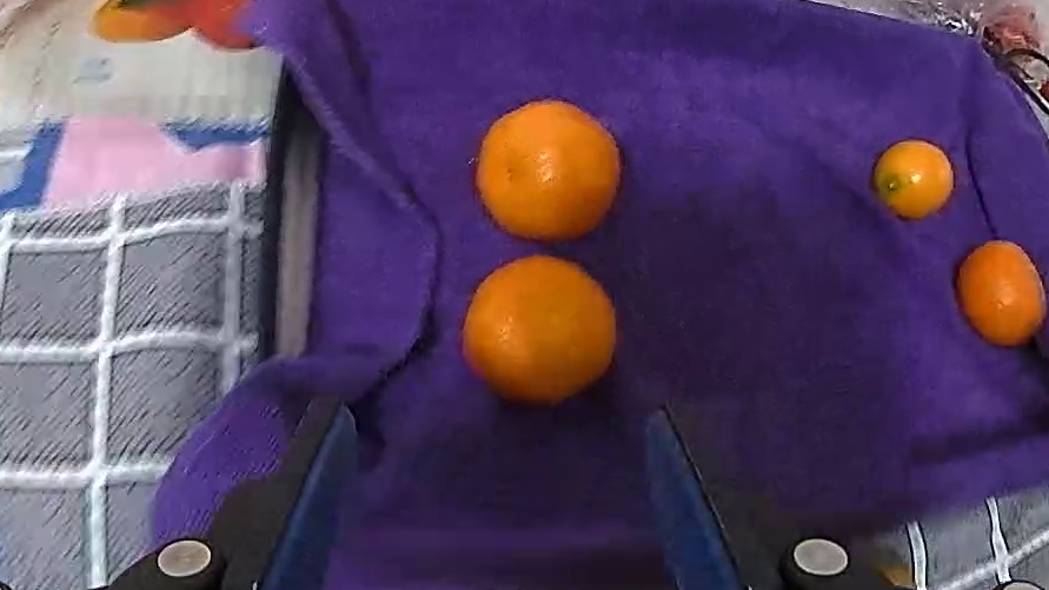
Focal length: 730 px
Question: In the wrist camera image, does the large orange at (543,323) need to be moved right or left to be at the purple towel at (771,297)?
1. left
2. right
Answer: 2. right

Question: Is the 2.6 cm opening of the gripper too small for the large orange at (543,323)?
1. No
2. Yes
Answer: 2. Yes

